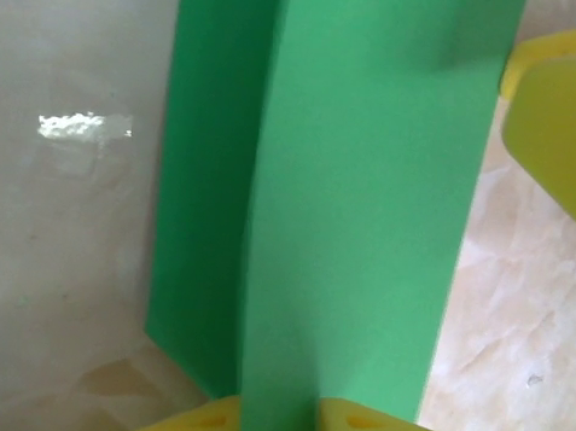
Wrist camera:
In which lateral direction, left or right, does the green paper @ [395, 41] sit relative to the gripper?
Right
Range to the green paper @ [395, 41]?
Roughly 10.3 cm
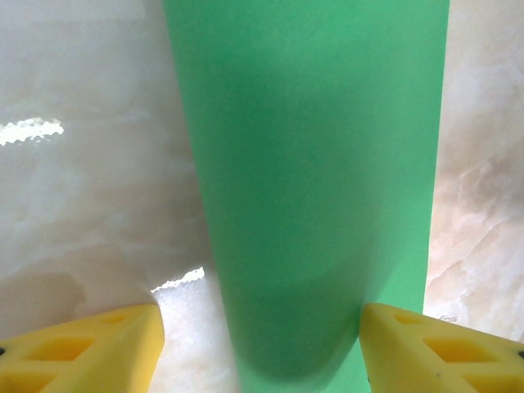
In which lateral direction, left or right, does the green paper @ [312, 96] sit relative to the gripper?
Right
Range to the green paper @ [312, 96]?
Roughly 7.6 cm
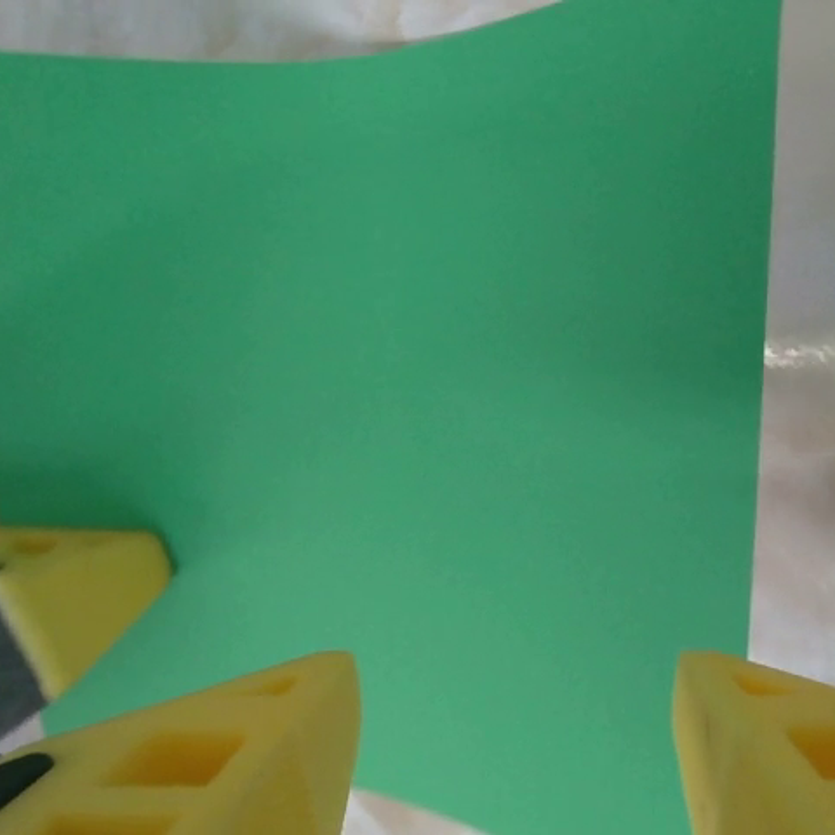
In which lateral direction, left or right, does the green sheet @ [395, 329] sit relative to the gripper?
Left
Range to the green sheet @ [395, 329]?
Roughly 16.1 cm
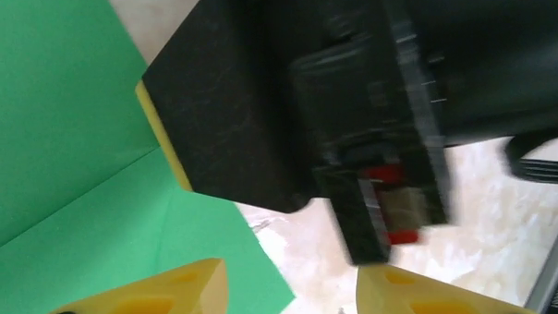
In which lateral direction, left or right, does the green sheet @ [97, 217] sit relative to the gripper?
Left
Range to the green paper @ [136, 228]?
Roughly 13.4 cm
